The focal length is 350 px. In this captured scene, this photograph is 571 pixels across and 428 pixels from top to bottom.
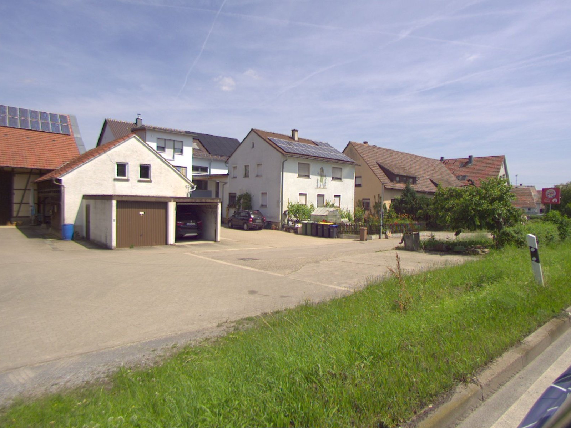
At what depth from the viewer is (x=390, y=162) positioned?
47814 mm

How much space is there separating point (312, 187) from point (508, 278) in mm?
26676

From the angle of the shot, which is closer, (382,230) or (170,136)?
(382,230)

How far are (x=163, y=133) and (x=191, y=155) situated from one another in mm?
3596

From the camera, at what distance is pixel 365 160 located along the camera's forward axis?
4420 cm

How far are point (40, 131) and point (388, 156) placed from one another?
132ft

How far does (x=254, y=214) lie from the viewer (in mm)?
30623

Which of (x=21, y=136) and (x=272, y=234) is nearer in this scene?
(x=272, y=234)

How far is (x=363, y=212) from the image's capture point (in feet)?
125

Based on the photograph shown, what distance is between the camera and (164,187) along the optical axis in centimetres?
2437

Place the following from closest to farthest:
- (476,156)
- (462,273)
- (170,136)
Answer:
(462,273) < (170,136) < (476,156)

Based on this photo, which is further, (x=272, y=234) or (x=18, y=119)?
(x=18, y=119)

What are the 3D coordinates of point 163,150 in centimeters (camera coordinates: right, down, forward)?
(-1261, -634, 3625)

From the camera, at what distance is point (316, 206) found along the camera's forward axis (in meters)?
34.5

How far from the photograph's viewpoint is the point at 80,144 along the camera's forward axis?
32636mm

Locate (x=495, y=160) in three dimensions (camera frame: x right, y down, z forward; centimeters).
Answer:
(3911, -960, 6689)

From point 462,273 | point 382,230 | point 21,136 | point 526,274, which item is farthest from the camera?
point 21,136

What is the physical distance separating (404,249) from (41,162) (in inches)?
1116

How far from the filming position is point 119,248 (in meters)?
16.9

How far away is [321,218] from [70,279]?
22408 millimetres

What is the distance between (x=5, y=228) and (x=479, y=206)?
31807 millimetres

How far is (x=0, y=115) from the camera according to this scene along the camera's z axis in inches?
1215

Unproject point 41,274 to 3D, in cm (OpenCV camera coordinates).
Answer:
(-715, 170, 1024)
